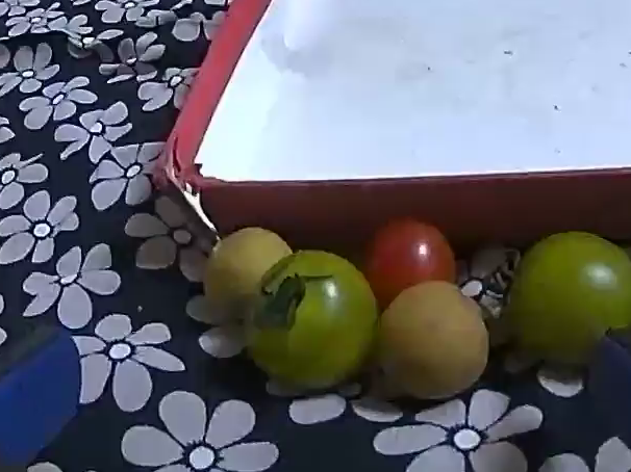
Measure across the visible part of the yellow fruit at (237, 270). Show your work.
True size: about 2.5 cm
Endpoints: (212, 304), (267, 230)
Apparent size = sqrt((267 - 212)^2 + (304 - 230)^2) = 92 px
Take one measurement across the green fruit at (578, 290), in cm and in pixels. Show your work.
True size: about 3.4 cm
Endpoints: (512, 335), (629, 257)
Apparent size = sqrt((629 - 512)^2 + (335 - 257)^2) = 141 px
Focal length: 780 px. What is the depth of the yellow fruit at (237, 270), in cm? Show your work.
Depth = focal length * true size / apparent size = 780 * 2.5 / 92 = 21.2 cm
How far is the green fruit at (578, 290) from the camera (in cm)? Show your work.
Depth = focal length * true size / apparent size = 780 * 3.4 / 141 = 18.8 cm
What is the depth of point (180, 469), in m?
0.166
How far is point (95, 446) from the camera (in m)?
0.172
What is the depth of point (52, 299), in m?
0.219
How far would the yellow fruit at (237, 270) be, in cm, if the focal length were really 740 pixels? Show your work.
Depth = focal length * true size / apparent size = 740 * 2.5 / 92 = 20.1 cm
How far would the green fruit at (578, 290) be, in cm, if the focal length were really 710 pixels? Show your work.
Depth = focal length * true size / apparent size = 710 * 3.4 / 141 = 17.1 cm
